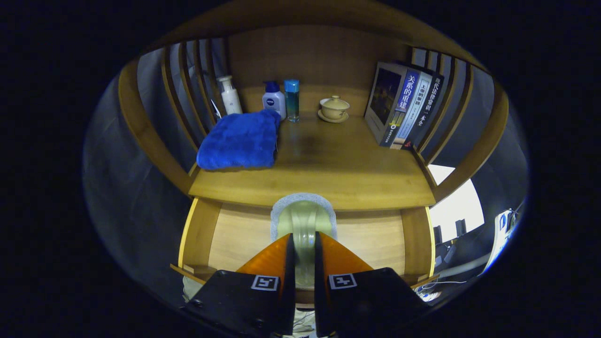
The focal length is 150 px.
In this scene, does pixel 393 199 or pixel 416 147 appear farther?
pixel 416 147

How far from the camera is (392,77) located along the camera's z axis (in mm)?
240

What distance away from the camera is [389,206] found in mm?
255

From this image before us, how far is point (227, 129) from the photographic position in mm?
311

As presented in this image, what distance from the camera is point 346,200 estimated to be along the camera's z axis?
267 millimetres

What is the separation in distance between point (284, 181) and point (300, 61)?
0.383 m

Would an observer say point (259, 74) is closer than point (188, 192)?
No

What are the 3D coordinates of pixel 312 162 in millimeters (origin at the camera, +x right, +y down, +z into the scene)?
(15, -31, 324)

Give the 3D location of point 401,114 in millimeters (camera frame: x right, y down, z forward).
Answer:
(217, -158, 270)

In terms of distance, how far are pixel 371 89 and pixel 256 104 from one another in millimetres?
384

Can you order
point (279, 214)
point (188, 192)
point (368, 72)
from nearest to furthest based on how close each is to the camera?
point (279, 214)
point (188, 192)
point (368, 72)

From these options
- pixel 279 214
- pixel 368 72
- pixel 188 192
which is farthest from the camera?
pixel 368 72

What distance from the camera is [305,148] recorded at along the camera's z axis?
0.353 meters

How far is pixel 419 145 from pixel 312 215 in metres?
0.365

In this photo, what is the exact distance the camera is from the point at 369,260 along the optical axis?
295mm

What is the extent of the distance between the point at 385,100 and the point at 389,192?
0.259 meters

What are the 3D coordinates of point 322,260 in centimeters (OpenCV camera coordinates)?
(1.2, 6.7, 9.0)

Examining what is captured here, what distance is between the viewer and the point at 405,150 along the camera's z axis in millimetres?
359

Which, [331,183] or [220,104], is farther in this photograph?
[220,104]

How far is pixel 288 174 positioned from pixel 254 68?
1.260 ft

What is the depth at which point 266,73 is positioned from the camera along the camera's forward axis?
35.1 centimetres

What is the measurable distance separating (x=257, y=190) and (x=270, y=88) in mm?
300

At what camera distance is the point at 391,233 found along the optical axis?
336 millimetres
